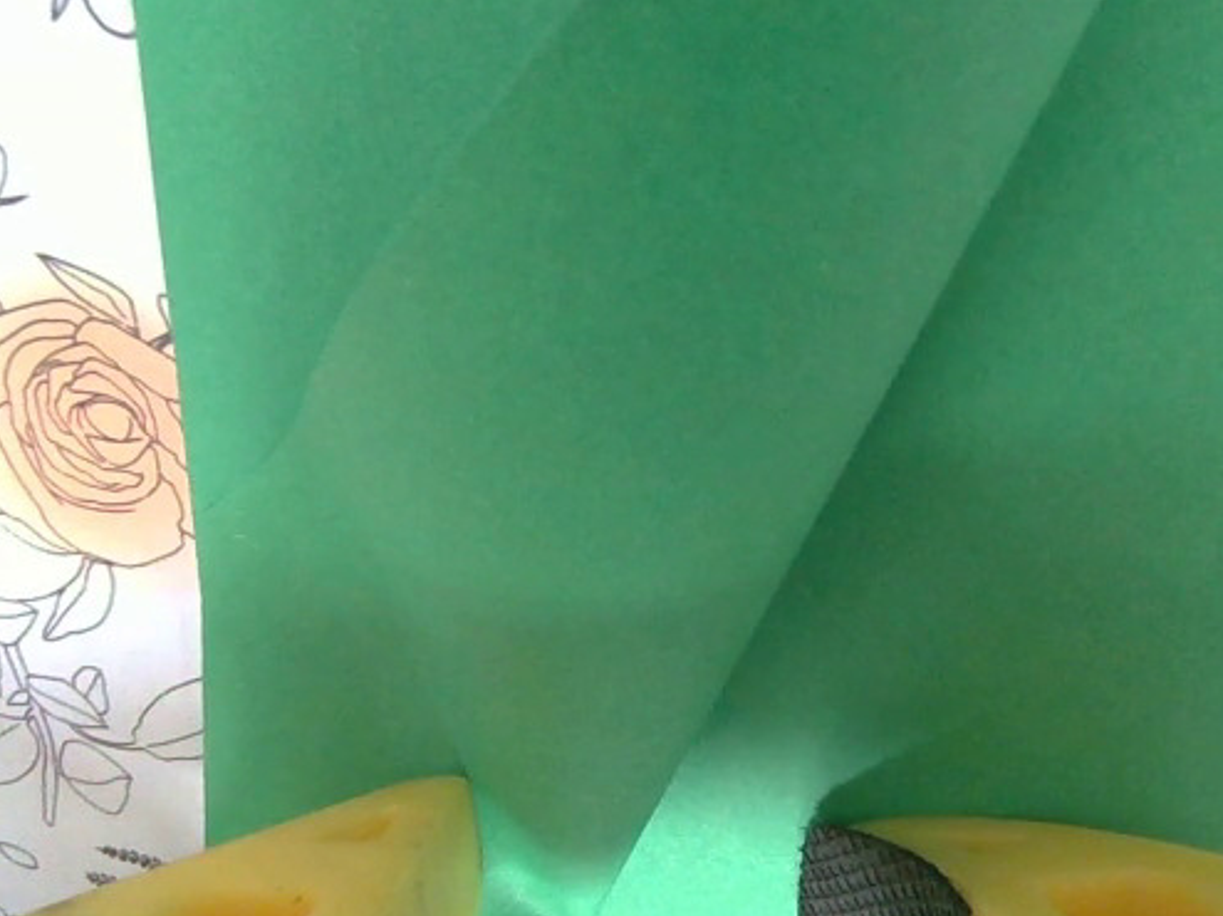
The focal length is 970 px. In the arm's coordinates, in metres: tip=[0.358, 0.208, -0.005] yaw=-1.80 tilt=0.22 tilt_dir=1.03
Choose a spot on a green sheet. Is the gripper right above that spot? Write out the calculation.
Green sheet: at (696, 350)
Spot straight below the gripper: (690, 815)
Error right in the picture ~ 0.003 m
Error up in the picture ~ 0.049 m
Picture right, in the arm's axes = (cos(yaw), sin(yaw)) = (cos(-1.80), sin(-1.80)) = (-0.227, -0.974)
Picture up, in the arm's axes = (-sin(yaw), cos(yaw)) = (0.974, -0.227)
Move = error right * picture right + error up * picture up = 0.003 * (-0.227, -0.974) + 0.049 * (0.974, -0.227) = (0.047, -0.014) m
Target = tip + move = (0.358, 0.208) + (0.047, -0.014) = (0.405, 0.194) m
Distance to move = sqrt(0.047**2 + (-0.014)**2) = 0.049 m
Lined up (within 0.02 m)? 0.049 >= 0.02, so no
